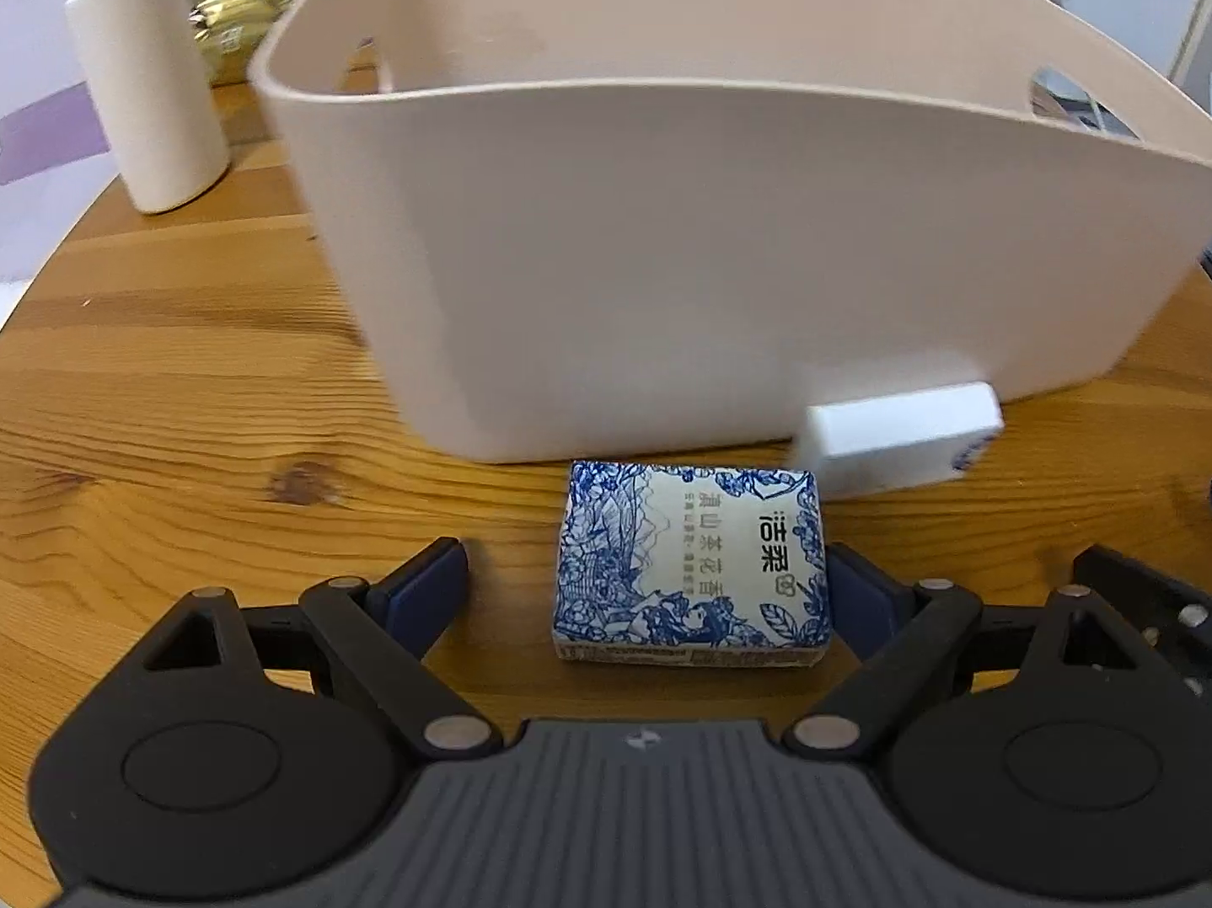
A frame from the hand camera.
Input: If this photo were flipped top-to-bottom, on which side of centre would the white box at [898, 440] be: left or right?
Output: Right.
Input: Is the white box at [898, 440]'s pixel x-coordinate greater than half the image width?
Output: Yes.
